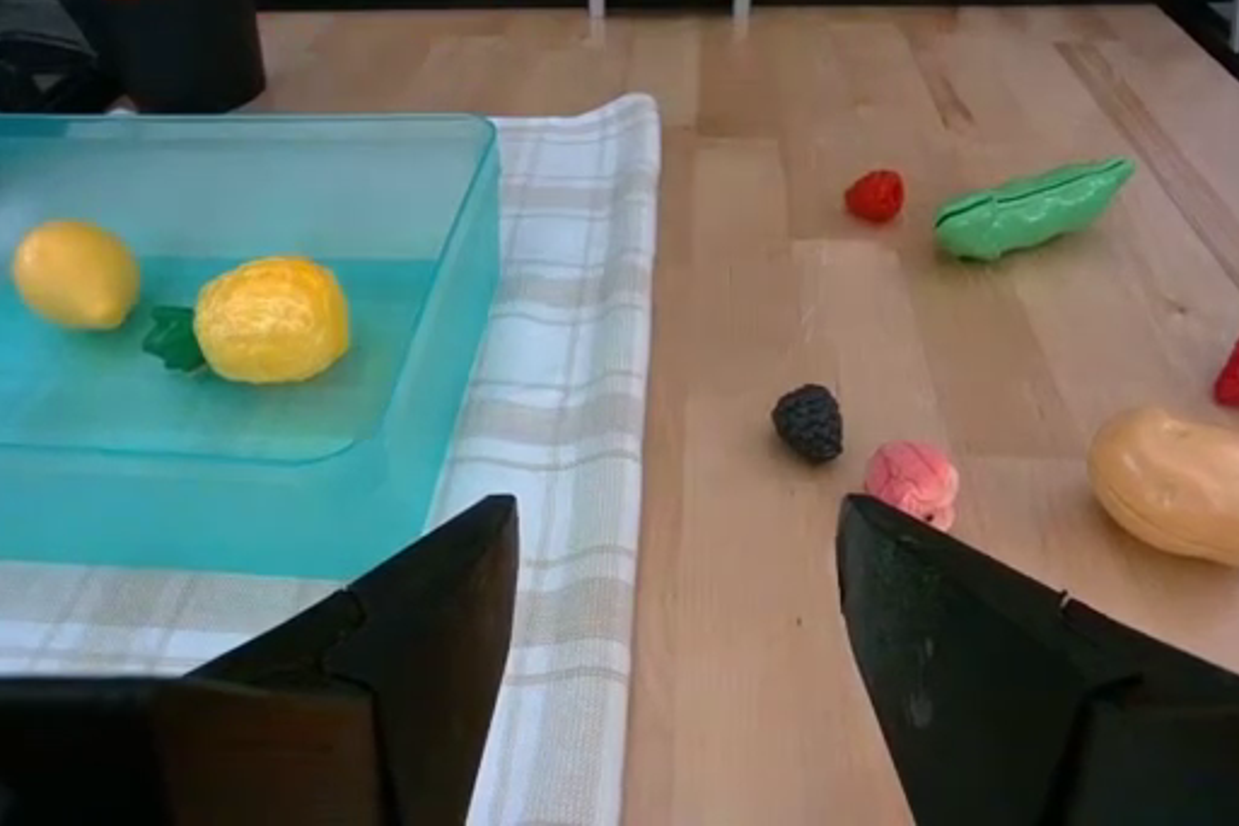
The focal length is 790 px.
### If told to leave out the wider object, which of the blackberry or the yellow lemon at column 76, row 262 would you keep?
the blackberry

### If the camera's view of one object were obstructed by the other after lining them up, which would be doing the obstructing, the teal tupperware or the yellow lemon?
the teal tupperware

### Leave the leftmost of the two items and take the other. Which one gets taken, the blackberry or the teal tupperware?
the blackberry

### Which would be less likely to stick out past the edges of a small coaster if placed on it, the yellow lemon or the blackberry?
the blackberry

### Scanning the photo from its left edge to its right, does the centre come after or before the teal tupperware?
after

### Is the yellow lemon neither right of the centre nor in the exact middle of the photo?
yes

